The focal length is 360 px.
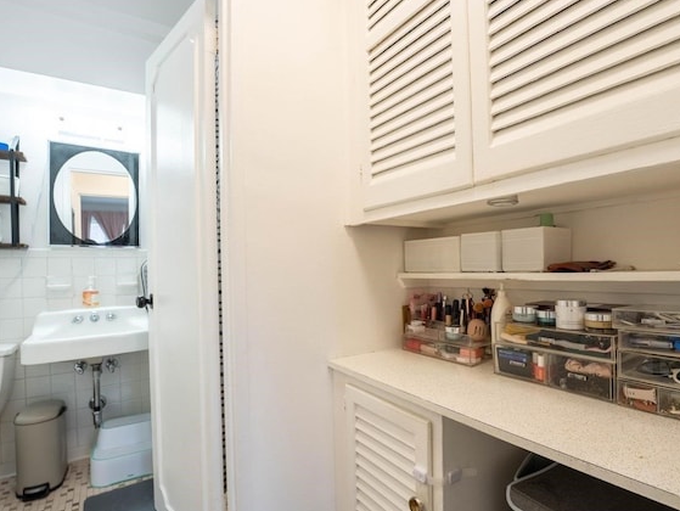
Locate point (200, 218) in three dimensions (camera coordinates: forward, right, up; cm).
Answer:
(123, -48, 13)

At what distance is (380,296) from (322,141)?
0.61 m

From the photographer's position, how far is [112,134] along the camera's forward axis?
229cm

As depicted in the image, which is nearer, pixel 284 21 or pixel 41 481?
pixel 284 21

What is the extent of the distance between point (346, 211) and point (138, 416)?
177 cm

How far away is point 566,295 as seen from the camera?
115 centimetres

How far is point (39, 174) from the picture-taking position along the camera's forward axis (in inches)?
81.7

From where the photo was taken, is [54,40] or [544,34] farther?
[54,40]

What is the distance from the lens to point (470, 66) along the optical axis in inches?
36.3

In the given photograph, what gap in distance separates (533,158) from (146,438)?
7.29 ft

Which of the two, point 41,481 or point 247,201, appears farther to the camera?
point 41,481

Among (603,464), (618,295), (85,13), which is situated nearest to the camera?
(603,464)

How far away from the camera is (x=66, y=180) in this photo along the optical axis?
6.99 ft

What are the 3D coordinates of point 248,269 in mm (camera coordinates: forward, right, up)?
(1122, -288, -45)

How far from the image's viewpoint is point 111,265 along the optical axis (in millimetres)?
2197

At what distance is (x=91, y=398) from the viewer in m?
2.08

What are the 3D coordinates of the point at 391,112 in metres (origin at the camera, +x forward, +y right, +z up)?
(1.16, 0.16, 0.46)

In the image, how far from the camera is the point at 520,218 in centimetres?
125

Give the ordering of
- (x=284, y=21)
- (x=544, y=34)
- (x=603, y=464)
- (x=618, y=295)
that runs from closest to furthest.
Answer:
(x=603, y=464) < (x=544, y=34) < (x=618, y=295) < (x=284, y=21)

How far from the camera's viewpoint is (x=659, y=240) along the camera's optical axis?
953mm

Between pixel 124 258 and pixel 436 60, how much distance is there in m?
2.11

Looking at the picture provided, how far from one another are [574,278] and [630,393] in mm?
289

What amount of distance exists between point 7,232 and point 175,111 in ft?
4.40
